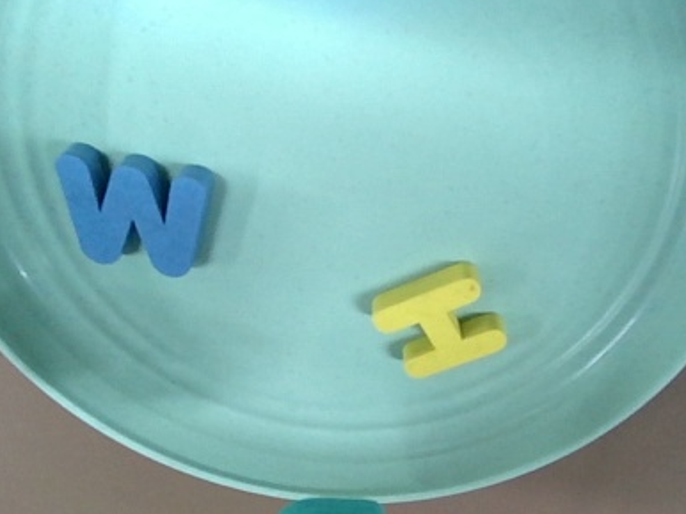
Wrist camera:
Q1. quick check: the surface at (x=272, y=365) or the surface at (x=542, y=107) closer to cam? Reply in plain English.
A1. I'd say the surface at (x=542, y=107).

Q2. how far is it the surface at (x=493, y=38) to the mint green plate seen at (x=649, y=56)
In metres, please. Reply in plain English.
A2. Best guess: 0.036 metres.

Q3. Of the surface at (x=494, y=217) and the surface at (x=614, y=50), which one is farther from the camera? Reply in plain English.
A3. Looks like the surface at (x=494, y=217).

Q4. Say whether the mint green plate seen at (x=649, y=56) is located less than 0.3 metres from the camera that shot this.
A4. Yes

Q5. how far away is the surface at (x=493, y=38) from the camera in this shot
In metres, please. Reply in plain English.
A5. 0.161 metres from the camera.

